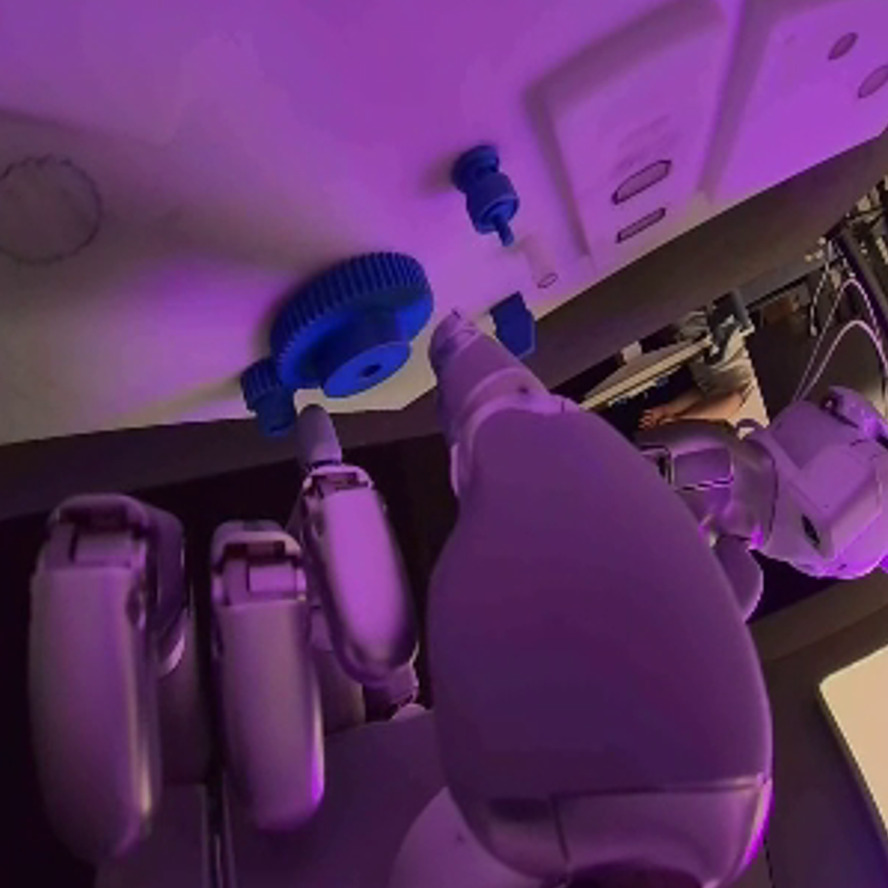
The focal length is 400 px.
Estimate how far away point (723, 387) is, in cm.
140.6
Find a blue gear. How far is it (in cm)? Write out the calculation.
Location: (354, 322)
Edge pixels: (278, 364), (429, 288)
Span in pixels = √((429 − 278)² + (364 − 288)²) = 169 px
True span ≈ 5.7 cm
Depth = focal length × true span / span in pixels = 400 × 5.7 / 169 = 13.5 cm
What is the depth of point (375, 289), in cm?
12.0
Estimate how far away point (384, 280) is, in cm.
12.1
